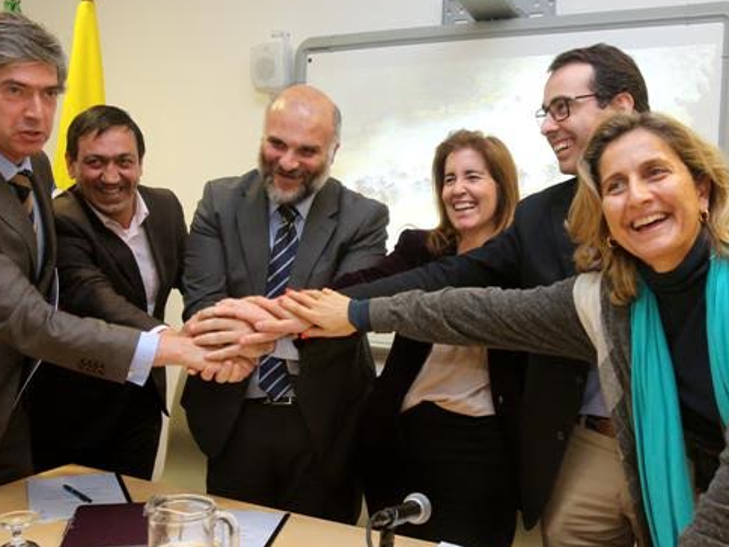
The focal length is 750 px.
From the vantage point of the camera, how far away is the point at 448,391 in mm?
2033

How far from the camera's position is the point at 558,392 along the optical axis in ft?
5.85

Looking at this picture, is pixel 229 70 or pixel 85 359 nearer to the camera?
pixel 85 359

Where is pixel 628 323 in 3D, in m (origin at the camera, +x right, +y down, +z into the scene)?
(0.51, 0.10, 1.41)

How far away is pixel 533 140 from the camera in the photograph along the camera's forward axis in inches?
126

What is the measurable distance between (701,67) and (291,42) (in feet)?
6.32

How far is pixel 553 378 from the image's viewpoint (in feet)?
5.90

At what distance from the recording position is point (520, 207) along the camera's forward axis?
1988 mm

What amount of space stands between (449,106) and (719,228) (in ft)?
7.18

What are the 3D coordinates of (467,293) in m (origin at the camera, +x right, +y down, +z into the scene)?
(0.24, 0.05, 1.74)

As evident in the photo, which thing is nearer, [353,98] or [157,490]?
[157,490]

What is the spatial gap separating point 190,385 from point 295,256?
52 centimetres

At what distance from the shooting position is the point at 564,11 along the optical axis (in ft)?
10.4

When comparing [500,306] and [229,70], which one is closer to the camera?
[500,306]

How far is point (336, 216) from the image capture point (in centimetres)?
227

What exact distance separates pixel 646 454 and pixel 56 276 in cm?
154

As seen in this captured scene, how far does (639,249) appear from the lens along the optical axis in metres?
1.36

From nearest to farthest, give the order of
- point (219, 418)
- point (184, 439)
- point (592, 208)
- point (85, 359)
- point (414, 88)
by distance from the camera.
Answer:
point (592, 208)
point (85, 359)
point (219, 418)
point (184, 439)
point (414, 88)

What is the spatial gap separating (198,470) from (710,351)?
5.98 ft

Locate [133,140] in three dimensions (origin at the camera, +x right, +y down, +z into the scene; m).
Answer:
(-0.73, -0.42, 2.41)

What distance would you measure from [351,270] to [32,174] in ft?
2.94

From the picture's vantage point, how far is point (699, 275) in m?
1.31

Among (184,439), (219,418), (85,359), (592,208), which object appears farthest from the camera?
(184,439)
